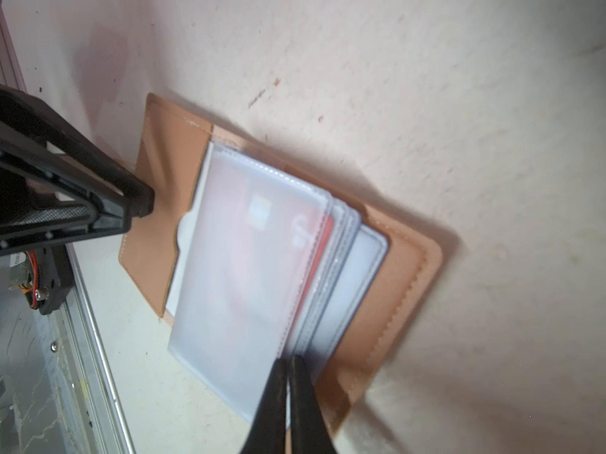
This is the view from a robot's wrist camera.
Prompt: What is the distance between the spot at (33, 116) and the spot at (28, 208), measured point to point (inches)?
Response: 1.7 in

Prompt: Checking: how far is the spot at (470, 62) from the spot at (108, 98) (inches)?
Response: 8.1 in

Prompt: how far apart the spot at (181, 423) and the spot at (442, 98)
Give it in inches.
Response: 7.7 in

Prompt: How far is the spot at (33, 116) from me, looking through this camera (inches)?
Response: 4.6 in

